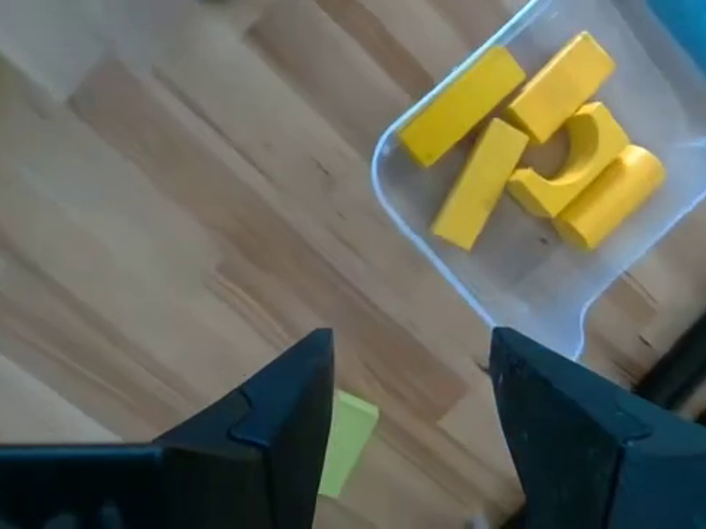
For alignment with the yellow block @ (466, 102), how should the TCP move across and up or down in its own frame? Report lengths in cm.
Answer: To center the yellow block @ (466, 102) on the tool axis, the gripper moves 4.1 centimetres right and 4.8 centimetres up.
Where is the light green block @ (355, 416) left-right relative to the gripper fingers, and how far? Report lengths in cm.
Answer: Roughly 2.1 centimetres left for the light green block @ (355, 416).
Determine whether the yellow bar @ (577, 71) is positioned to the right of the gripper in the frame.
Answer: yes
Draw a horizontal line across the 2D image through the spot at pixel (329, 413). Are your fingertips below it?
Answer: No.
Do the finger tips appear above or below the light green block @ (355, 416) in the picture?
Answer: The finger tips appear above the light green block @ (355, 416) in the picture.
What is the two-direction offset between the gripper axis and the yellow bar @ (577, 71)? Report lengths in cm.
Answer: The sideways and vertical offset from the gripper's axis to the yellow bar @ (577, 71) is 10.4 centimetres right and 6.4 centimetres up.
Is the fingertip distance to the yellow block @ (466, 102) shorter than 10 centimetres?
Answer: no
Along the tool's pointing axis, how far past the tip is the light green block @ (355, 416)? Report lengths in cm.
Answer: About 14.3 centimetres, forward only.
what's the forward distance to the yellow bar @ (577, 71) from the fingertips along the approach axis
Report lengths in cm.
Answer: It's 19.1 centimetres.
